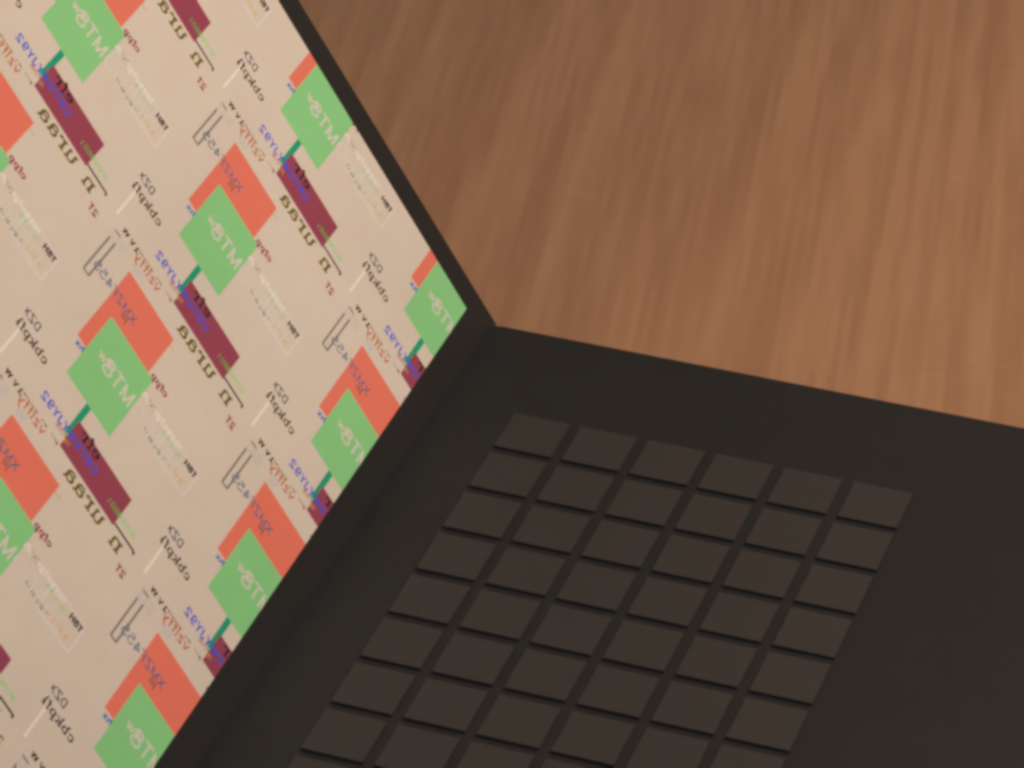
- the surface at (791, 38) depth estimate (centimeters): 125
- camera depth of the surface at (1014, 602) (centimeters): 99
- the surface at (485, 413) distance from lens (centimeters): 106
